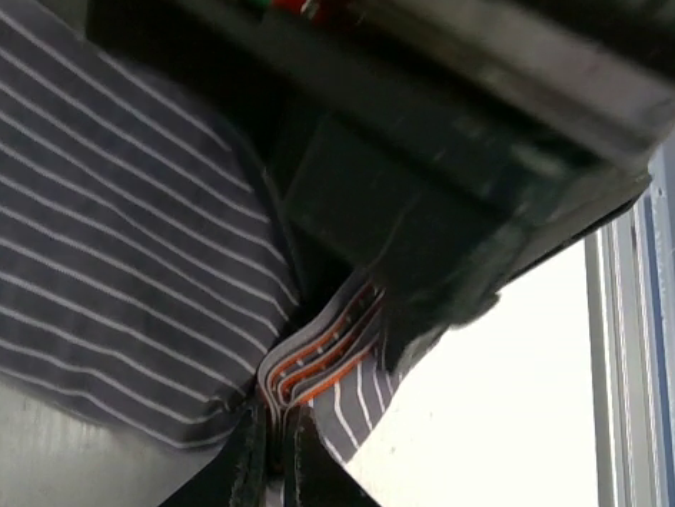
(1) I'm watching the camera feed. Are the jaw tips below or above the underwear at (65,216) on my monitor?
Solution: below
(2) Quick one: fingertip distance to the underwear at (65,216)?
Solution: 71 millimetres
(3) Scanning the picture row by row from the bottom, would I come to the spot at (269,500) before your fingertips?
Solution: yes
